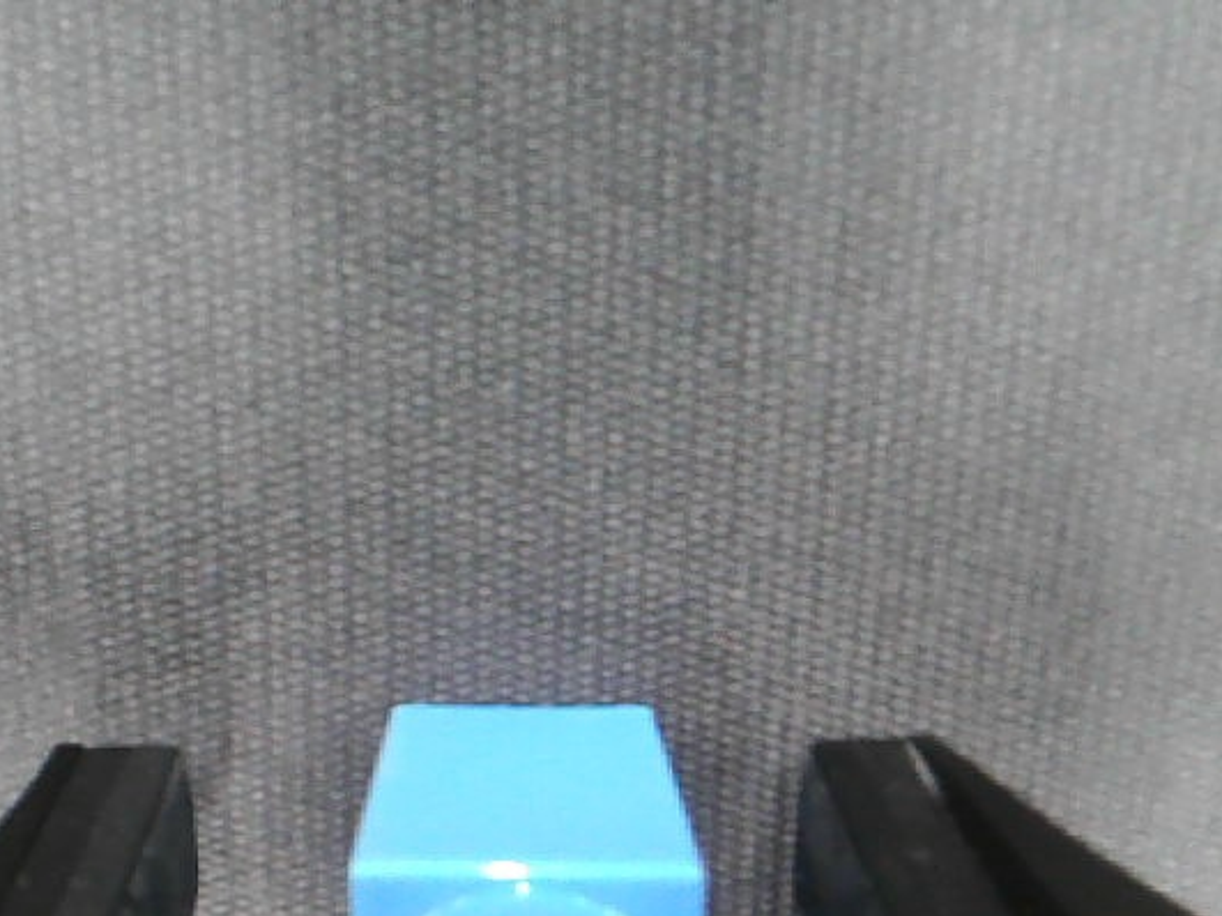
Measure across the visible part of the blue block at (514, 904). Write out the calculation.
Real size ~ 2.9 cm
Edge pixels: (353, 904), (703, 904)
Size in pixels = 703 - 353 = 350 px
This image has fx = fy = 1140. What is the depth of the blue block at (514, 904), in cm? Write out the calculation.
Distance from the camera = focal length * real size / size in pixels = 1140 * 2.9 / 350 = 9.4 cm
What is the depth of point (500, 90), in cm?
11.3
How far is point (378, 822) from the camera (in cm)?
10.1
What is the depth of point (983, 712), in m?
0.13
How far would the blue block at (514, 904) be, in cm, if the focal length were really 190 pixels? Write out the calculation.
Distance from the camera = focal length * real size / size in pixels = 190 * 2.9 / 350 = 1.6 cm
